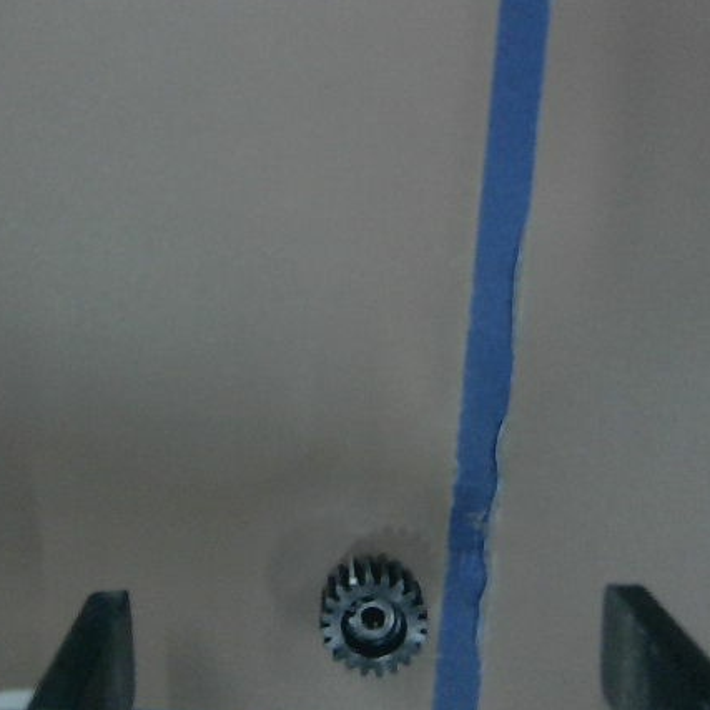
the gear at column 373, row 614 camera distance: 0.162 metres
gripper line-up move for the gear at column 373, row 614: 0.003 metres right, then 0.003 metres down
